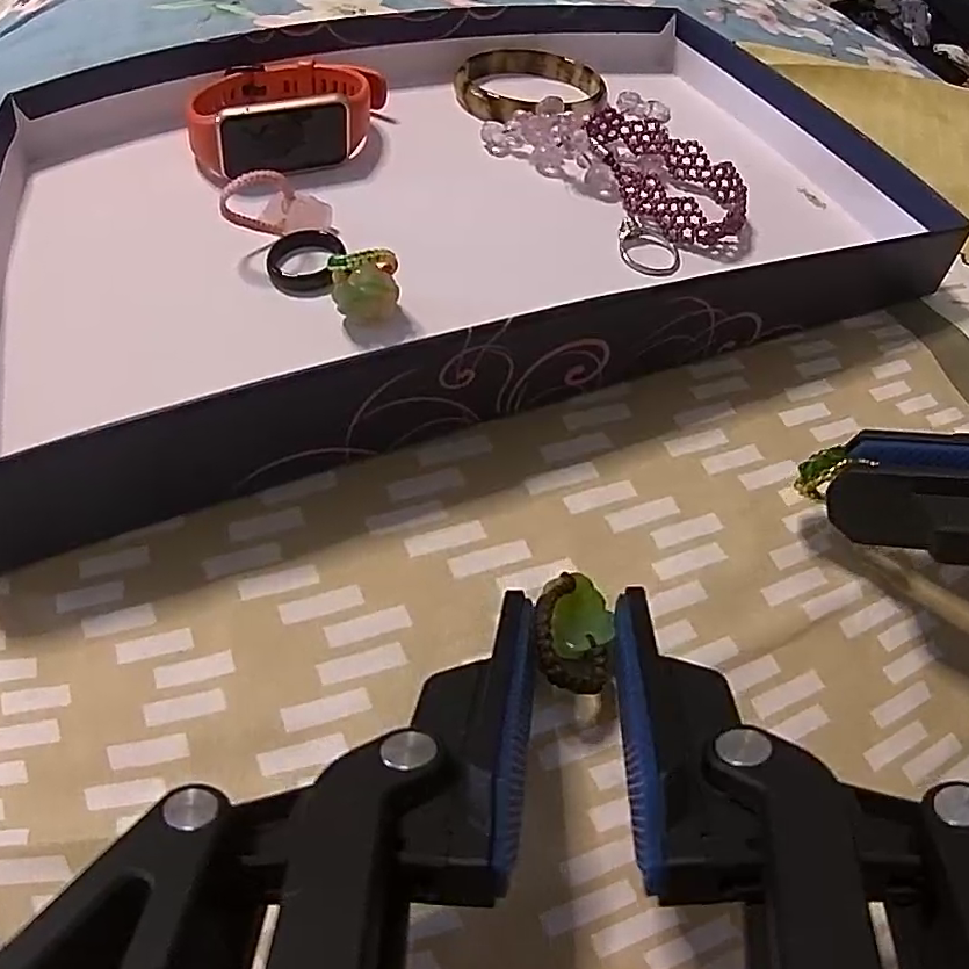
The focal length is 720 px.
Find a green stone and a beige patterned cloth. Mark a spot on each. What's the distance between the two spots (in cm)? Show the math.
Green stone: pixel (577, 631), depth ≈ 12.3 cm
Beige patterned cloth: pixel (283, 646), depth ≈ 11.8 cm
Gap across the image ≈ 5.3 cm
Depth gap = 12.3 − 11.8 = 0.5 cm
Total distance = √(gap across the image² + depth gap²) = √(5.3² + 0.5²) = 5.3 cm
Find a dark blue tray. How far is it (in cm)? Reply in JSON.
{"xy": [446, 403], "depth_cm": 14.4}
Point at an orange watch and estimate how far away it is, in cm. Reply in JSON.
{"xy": [277, 124], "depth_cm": 19.1}
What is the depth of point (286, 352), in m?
0.161
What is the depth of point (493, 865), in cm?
6.6
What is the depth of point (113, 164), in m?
0.201
